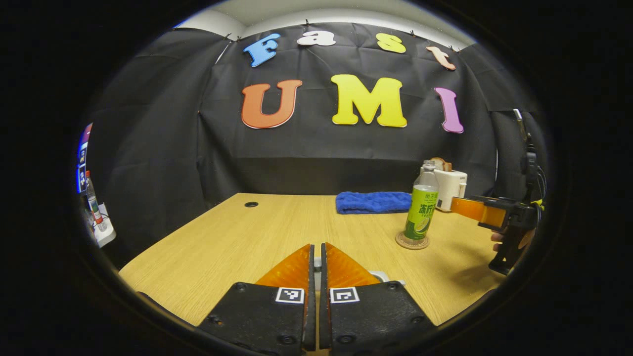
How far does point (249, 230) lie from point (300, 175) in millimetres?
346

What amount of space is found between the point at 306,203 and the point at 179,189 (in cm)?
58.6

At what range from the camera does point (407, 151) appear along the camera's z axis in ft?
1.883

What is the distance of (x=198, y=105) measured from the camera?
55.6cm

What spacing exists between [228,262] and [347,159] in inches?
21.50

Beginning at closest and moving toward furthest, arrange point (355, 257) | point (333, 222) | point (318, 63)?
point (355, 257) → point (333, 222) → point (318, 63)

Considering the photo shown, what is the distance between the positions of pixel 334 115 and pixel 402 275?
2.091ft

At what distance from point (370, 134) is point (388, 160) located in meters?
0.141

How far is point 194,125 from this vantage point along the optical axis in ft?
1.863

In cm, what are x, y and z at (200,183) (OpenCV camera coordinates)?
(-56.6, 1.0, 63.3)

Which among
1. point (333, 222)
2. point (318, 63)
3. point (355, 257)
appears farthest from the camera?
point (318, 63)

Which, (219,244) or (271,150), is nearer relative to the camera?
(219,244)

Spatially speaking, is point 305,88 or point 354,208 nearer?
point 354,208

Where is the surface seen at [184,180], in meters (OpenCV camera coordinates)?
(-0.601, -0.004, 0.547)

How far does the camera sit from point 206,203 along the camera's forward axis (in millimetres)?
663

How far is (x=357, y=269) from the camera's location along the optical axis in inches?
3.77

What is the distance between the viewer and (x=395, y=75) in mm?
525

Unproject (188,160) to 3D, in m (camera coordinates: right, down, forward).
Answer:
(-0.593, -0.110, 0.565)

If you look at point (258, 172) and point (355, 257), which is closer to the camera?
point (355, 257)

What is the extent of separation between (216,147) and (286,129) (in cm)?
35.9

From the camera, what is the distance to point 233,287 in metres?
0.062

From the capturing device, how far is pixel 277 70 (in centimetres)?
58.7

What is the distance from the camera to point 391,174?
602 millimetres
